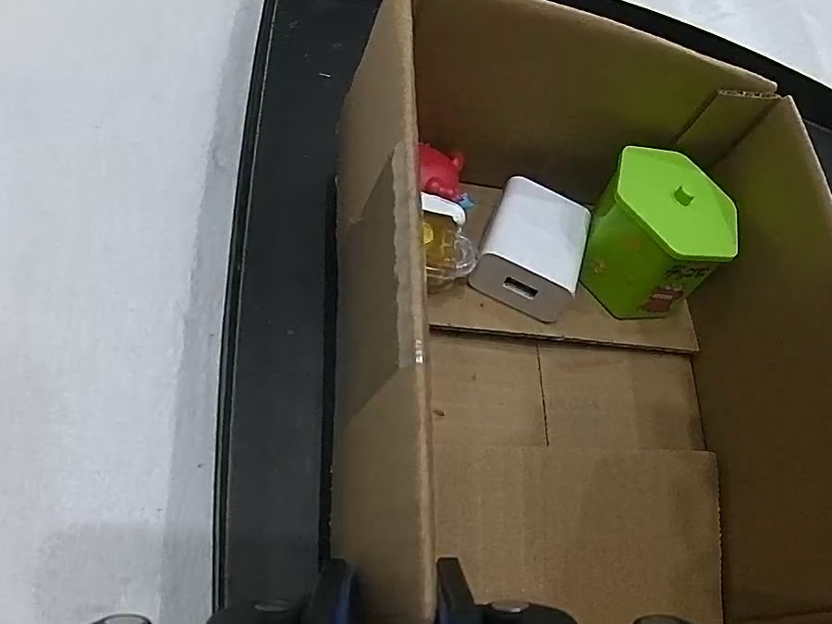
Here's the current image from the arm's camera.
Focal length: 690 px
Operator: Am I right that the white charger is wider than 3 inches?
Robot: No
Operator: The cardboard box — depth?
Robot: In this image, the depth of the cardboard box is roughly 8.2 inches.
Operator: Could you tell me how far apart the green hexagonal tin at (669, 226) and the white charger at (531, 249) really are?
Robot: The estimated distance from the white charger to the green hexagonal tin is 2.0 inches.
